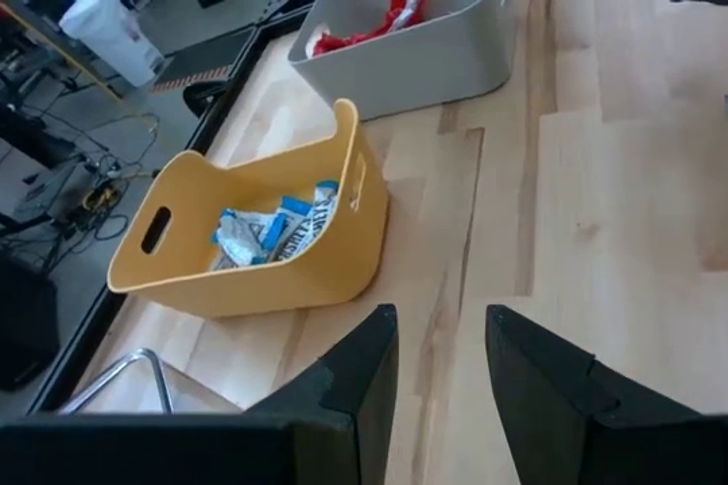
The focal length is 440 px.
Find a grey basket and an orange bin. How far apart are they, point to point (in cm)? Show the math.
Grey basket: at (436, 62), depth ~ 35.5 cm
Orange bin: at (166, 255), depth ~ 36.7 cm
Difference in the image plane ~ 27.6 cm
Depth difference = 36.7 - 35.5 = 1.2 cm
Straight-line distance = sqrt(difference in the image plane**2 + depth difference**2) = sqrt(27.6**2 + 1.2**2) = 27.6 cm
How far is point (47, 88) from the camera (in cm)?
376.4
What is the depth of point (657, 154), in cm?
27.8
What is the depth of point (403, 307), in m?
0.294
